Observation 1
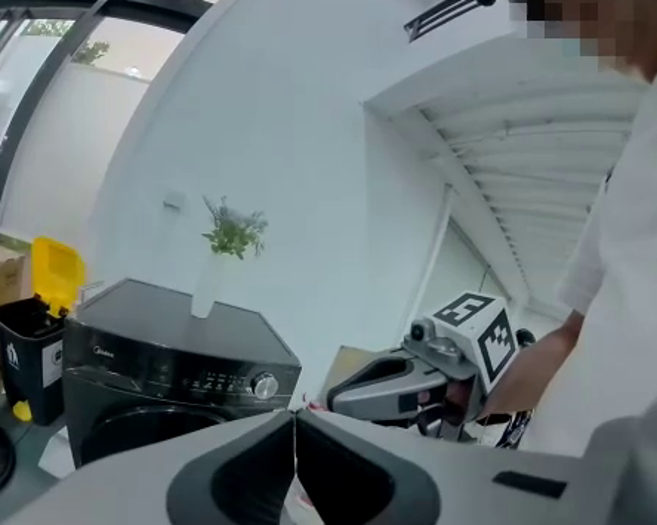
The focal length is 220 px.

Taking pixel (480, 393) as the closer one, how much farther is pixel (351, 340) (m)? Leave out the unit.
1.48
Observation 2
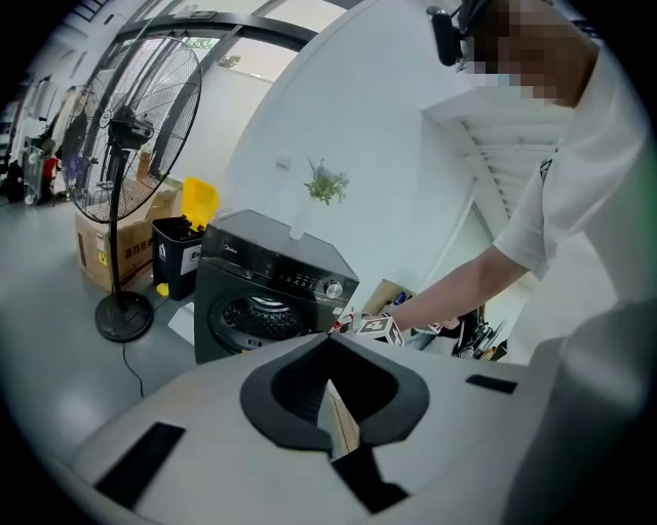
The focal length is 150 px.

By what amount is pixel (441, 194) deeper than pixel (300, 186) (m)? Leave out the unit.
0.25
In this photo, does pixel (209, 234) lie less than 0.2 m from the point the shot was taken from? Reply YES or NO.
NO
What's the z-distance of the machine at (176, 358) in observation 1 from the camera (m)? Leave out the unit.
0.37
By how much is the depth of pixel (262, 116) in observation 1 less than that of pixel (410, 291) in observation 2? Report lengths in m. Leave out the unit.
0.61
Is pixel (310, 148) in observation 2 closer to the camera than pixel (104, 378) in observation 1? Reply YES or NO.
NO
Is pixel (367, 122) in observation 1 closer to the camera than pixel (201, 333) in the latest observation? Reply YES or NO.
NO
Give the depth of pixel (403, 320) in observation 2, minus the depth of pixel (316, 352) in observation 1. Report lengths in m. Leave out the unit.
-1.17
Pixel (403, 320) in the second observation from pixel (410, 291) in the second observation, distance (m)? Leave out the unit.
1.69
